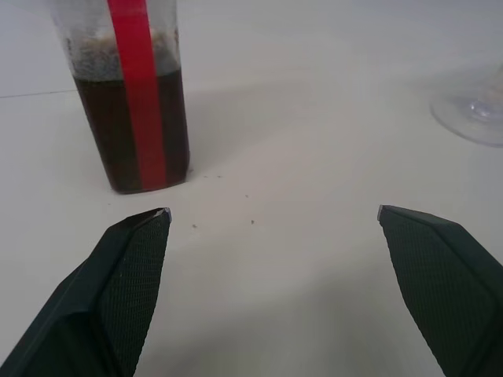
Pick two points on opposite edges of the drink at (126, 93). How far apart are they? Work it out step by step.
True size: about 4.2 cm
Opposite edges: (80, 97), (182, 89)
Apparent size = sqrt((182 - 80)^2 + (97 - 89)^2) = 102 px
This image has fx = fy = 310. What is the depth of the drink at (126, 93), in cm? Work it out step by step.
Distance = focal length * true size / apparent size = 310 * 4.2 / 102 = 12.8 cm
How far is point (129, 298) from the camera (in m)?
0.069
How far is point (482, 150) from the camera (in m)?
0.207
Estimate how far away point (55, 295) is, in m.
0.061
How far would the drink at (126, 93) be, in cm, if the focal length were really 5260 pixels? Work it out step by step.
Distance = focal length * true size / apparent size = 5260 * 4.2 / 102 = 216.6 cm
